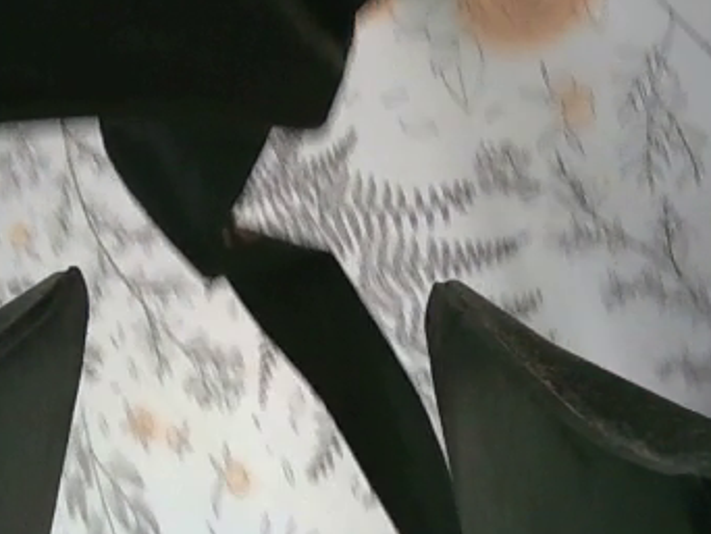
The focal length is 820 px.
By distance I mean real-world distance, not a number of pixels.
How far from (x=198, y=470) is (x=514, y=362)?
200mm

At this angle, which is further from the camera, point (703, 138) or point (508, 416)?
point (703, 138)

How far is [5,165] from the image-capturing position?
1.095 ft

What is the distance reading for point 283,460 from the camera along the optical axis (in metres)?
0.27

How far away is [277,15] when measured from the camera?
98mm

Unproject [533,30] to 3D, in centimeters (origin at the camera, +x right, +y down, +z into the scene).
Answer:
(5.6, -7.6, 26.2)

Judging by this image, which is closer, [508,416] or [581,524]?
[581,524]

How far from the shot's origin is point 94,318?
30.6 centimetres

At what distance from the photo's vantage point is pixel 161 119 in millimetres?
105

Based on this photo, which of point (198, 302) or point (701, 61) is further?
point (198, 302)

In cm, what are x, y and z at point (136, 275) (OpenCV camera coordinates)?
(-8.3, 0.3, 30.2)

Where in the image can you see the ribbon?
[356,406]

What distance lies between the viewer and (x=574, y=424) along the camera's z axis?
87 mm

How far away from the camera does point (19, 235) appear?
0.33m

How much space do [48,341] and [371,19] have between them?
19.6 cm

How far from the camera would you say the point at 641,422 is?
0.286ft

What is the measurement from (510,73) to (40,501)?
0.648 ft
